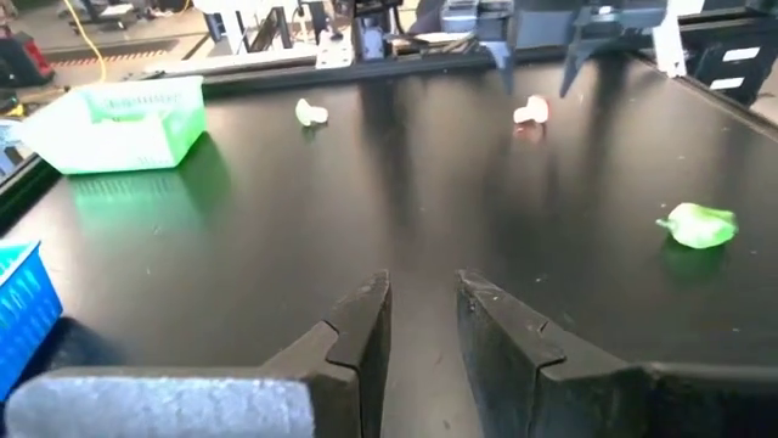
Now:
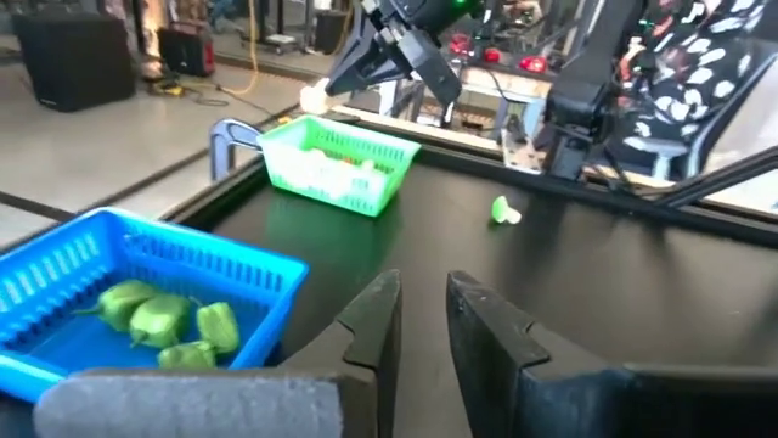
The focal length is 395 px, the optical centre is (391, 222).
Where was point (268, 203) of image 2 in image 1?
[61, 194]
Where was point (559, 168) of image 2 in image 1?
[366, 52]
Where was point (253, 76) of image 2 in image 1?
[100, 63]
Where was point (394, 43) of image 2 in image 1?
out of view
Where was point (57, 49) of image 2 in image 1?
out of view
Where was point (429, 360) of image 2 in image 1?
[221, 275]
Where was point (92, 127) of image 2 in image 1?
out of view
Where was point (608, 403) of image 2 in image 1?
on the gripper
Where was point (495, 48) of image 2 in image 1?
out of view
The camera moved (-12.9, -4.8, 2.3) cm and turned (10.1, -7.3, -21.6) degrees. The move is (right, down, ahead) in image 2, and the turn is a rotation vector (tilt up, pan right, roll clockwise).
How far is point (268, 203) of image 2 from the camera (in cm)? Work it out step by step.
Match in image 1: (61, 194)
Lens distortion: small
Without the rotation = (61, 194) rotated by (-10.1, 7.3, 21.6) degrees = (160, 163)
Shift in x = 160 - 268 = -108 px
Pixels from centre = 160 - 391 = -231 px
Depth = (focal length · move right - pixels from centre · move ahead) / shift = (395 · (-12.9) - (-231) · 2.3) / (-108) = (-5095.5 - (-531.3)) / (-108) = -4564.2 / (-108) = 42.3 cm
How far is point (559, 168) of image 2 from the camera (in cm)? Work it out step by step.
Match in image 1: (366, 52)
Lens distortion: small
Without the rotation = (366, 52) rotated by (-10.1, 7.3, 21.6) degrees = (464, 139)
Shift in x = 464 - 559 = -95 px
Pixels from centre = 464 - 391 = 73 px
Depth = (focal length · move right - pixels from centre · move ahead) / shift = (395 · (-12.9) - 73 · 2.3) / (-95) = (-5095.5 - 167.9) / (-95) = -5263.4 / (-95) = 55.4 cm
